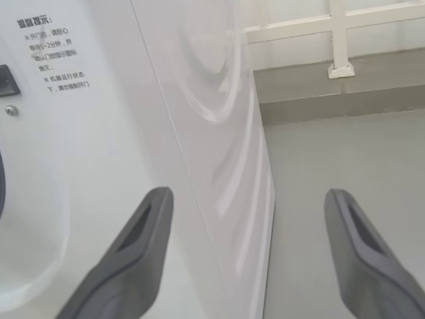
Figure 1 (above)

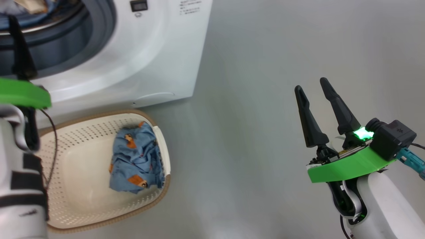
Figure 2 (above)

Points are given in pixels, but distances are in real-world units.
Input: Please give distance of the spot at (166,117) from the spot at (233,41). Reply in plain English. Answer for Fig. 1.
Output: My estimate is 278 millimeters.
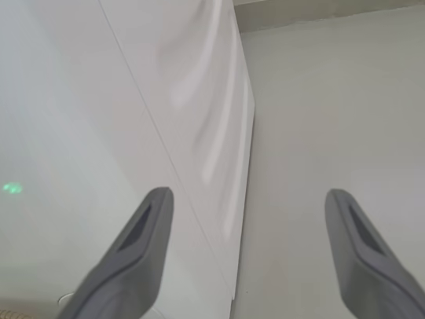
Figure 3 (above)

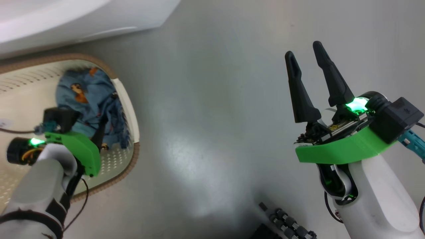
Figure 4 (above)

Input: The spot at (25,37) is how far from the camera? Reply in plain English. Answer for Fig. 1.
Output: It's roughly 223 millimeters from the lens.
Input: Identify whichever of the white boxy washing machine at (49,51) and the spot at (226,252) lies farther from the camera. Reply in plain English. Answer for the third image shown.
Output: The spot at (226,252) is the farther one.
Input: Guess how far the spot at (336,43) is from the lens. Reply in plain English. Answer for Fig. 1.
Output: Maybe 988 millimeters.
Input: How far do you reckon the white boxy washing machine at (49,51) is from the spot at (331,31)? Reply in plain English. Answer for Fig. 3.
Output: Around 762 millimeters.
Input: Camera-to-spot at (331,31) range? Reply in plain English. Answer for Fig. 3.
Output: About 830 millimeters from the camera.
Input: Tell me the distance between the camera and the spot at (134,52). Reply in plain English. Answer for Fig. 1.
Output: 250 millimeters from the camera.
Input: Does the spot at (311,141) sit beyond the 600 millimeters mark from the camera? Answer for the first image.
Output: Yes
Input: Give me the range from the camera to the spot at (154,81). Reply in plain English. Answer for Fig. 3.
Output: That's 280 millimeters.
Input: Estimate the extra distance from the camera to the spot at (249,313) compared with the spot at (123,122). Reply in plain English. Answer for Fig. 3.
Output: Looks like 195 millimeters.
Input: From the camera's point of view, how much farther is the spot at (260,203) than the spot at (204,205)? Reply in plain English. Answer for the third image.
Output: About 171 millimeters.
